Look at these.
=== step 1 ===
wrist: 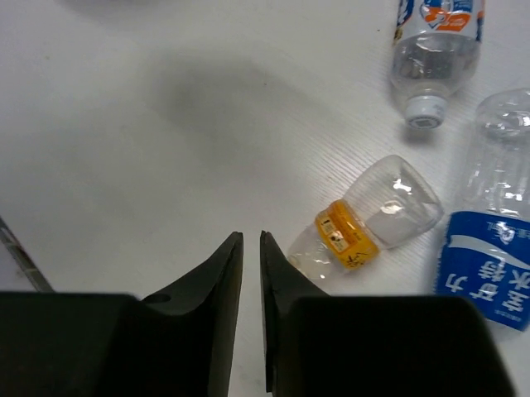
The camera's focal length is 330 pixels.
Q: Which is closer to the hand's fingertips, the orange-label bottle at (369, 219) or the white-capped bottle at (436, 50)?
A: the orange-label bottle
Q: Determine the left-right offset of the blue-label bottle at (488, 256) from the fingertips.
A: 15.2 centimeters right.
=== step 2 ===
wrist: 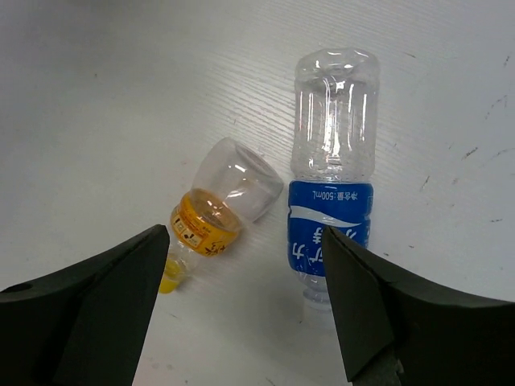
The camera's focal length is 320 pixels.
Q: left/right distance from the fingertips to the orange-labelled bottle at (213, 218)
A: Something like 2.8 centimeters left.
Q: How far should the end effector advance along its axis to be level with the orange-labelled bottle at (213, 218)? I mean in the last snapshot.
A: The orange-labelled bottle at (213, 218) is 6.1 centimeters ahead.
